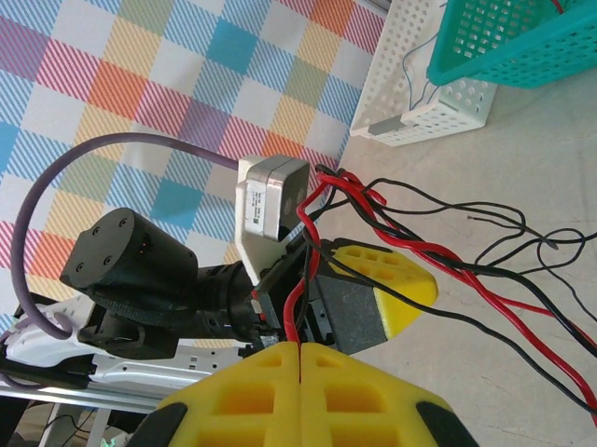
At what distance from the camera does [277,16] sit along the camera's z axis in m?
0.78

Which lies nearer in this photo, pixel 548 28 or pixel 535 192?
pixel 548 28

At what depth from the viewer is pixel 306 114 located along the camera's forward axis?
0.83 meters

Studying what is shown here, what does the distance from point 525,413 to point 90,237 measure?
1.186 ft

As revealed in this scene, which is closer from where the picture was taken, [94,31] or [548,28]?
[548,28]

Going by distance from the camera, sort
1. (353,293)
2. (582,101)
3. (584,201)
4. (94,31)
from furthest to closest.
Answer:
(94,31)
(582,101)
(584,201)
(353,293)

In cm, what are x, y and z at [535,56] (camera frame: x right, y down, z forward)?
(21.1, -14.7, 31.7)

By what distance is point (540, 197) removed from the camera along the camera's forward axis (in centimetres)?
34.5

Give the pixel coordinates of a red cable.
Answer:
(289, 305)

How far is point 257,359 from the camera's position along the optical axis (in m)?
0.08

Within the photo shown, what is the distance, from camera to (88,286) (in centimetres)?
21.1

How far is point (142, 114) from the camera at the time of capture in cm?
72.3

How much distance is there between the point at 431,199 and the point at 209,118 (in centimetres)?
49.5

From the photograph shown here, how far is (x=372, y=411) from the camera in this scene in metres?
0.07

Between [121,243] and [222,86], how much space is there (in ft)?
2.06

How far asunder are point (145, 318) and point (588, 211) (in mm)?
356

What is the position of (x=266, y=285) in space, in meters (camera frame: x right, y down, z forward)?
(-0.016, 0.034, 0.205)

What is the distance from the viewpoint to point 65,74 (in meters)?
0.68
